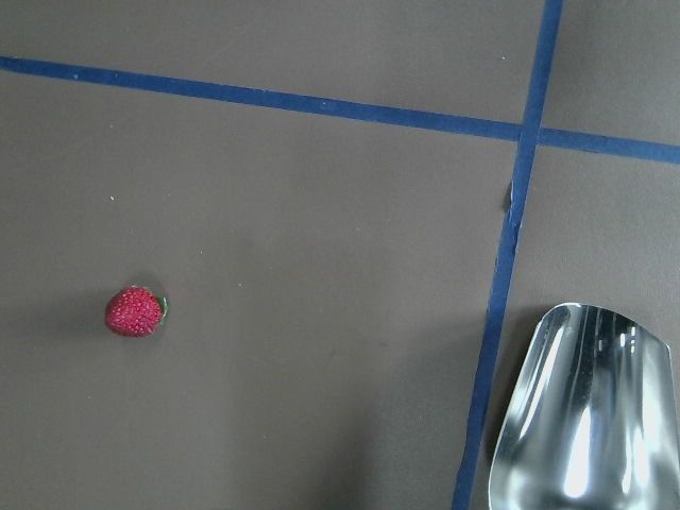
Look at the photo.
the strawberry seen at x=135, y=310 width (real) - 3 centimetres.
